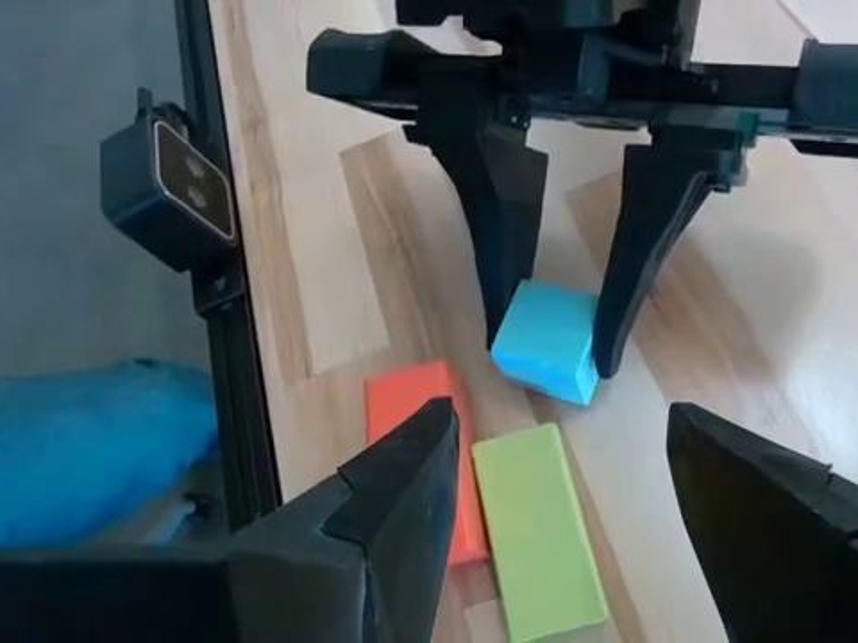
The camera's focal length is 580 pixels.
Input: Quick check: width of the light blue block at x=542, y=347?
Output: About 3.1 centimetres.
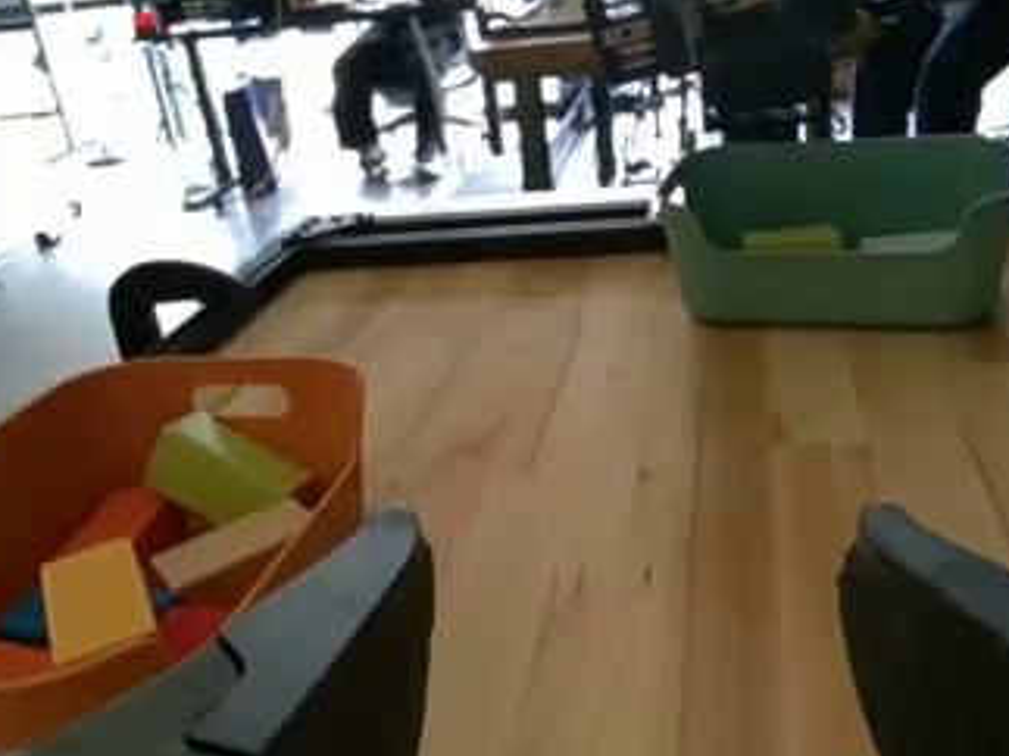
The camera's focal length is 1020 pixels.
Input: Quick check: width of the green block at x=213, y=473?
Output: About 3.4 centimetres.
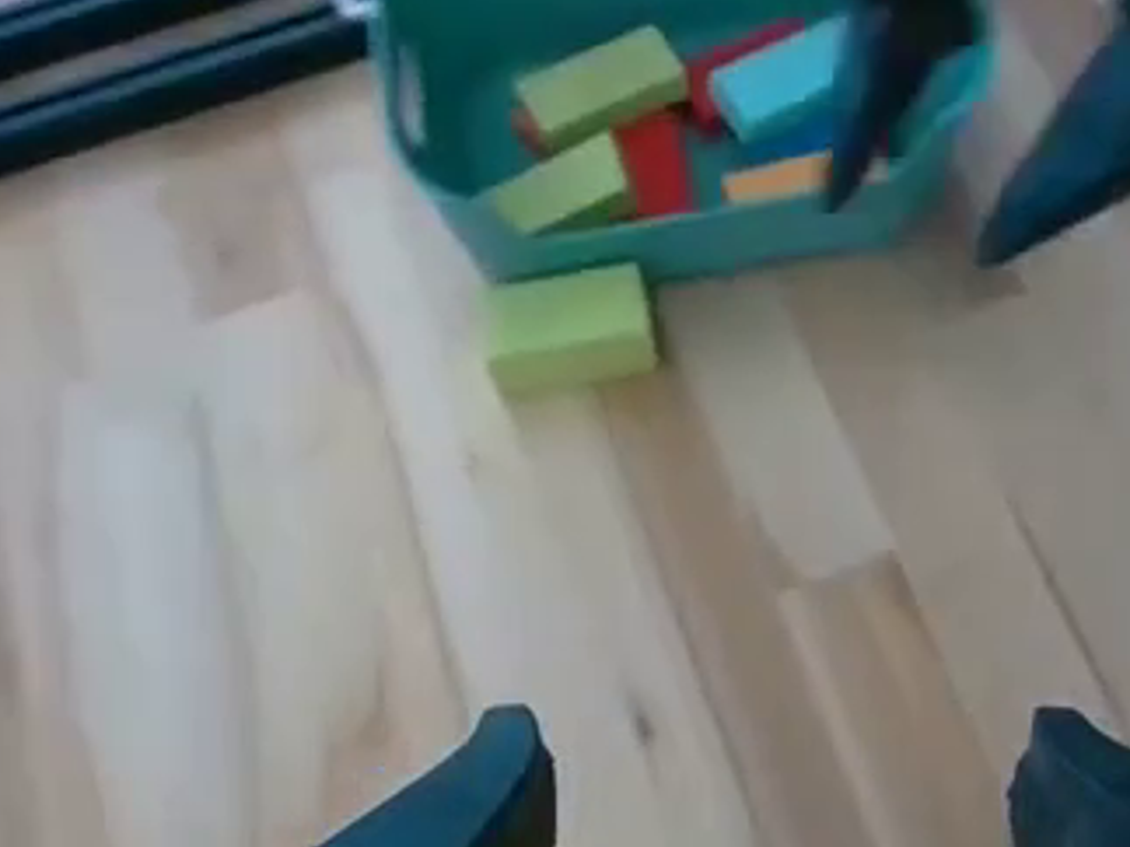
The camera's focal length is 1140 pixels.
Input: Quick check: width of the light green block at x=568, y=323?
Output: About 3.7 centimetres.
